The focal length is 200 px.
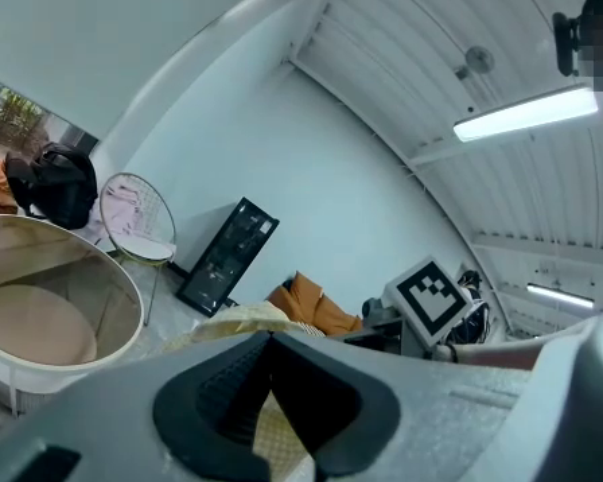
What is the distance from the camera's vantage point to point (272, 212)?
2129mm

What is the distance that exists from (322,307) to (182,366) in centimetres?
224.7

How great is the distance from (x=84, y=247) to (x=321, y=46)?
108.83 inches

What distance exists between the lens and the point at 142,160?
90.4cm

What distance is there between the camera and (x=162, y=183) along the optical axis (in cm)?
140.1

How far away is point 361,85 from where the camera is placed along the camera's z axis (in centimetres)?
202.0

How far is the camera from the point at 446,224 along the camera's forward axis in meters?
3.055

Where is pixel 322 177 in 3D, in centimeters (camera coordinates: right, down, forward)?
(24.8, -72.5, 226.6)

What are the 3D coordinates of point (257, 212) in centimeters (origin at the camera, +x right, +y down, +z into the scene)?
(-36.7, -24.6, 167.7)

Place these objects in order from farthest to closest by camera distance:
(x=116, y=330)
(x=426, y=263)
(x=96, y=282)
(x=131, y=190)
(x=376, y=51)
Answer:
(x=376, y=51), (x=131, y=190), (x=96, y=282), (x=116, y=330), (x=426, y=263)

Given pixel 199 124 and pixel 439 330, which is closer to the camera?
pixel 439 330

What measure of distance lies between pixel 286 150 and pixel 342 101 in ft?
3.244

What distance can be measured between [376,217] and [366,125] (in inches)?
46.69

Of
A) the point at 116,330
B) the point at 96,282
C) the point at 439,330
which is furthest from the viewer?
the point at 96,282

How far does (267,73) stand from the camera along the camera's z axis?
69.90 inches

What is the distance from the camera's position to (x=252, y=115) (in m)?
1.922

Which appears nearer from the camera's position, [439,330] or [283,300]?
[439,330]

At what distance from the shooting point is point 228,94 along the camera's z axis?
1379 mm

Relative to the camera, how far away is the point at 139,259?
76.7cm

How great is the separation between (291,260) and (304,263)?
0.536 feet

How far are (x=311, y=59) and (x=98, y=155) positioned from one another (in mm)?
2446

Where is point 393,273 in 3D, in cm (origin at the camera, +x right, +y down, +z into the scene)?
(128.3, 46.0, 276.3)

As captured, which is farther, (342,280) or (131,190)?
(342,280)
